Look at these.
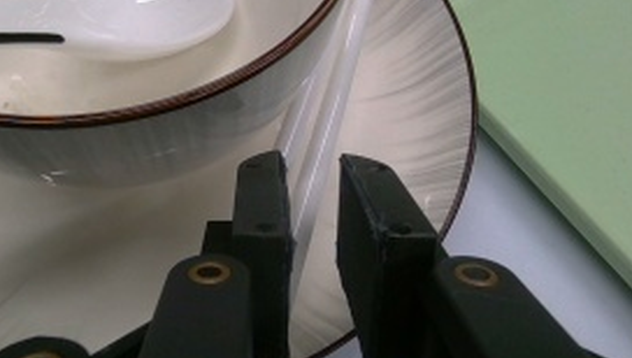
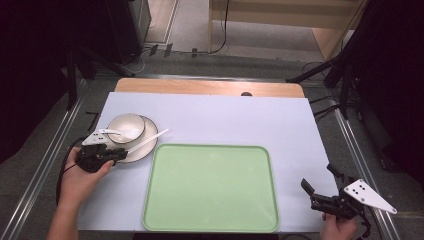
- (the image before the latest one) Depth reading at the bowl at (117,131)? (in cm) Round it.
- That's 8cm.
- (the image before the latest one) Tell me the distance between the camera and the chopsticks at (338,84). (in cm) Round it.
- It's 14cm away.
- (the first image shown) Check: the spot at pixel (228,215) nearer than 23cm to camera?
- Yes.
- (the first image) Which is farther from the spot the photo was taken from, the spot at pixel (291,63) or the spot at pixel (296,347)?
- The spot at pixel (296,347), I'd say.
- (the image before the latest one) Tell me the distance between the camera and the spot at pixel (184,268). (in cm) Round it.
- I'd say 7cm.
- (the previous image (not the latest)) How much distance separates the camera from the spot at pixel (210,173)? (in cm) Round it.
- Its depth is about 15cm.
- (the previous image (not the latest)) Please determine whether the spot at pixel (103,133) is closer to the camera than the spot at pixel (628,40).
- Yes.
